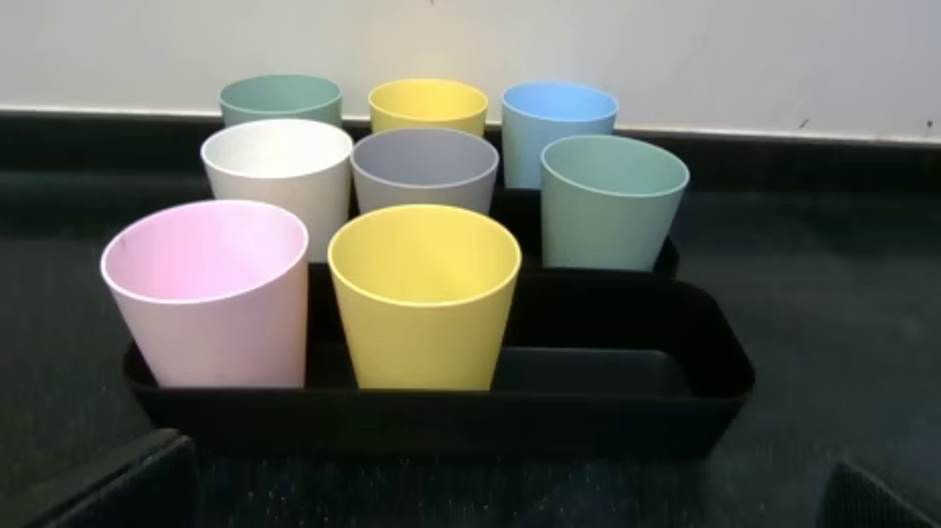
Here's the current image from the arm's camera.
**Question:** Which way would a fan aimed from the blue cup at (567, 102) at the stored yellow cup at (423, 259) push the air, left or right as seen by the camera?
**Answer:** Left

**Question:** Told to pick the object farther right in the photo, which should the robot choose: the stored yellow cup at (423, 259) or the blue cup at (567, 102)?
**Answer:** The blue cup

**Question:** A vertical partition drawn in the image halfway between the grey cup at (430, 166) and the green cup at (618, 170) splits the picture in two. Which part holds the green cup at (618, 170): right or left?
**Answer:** Right

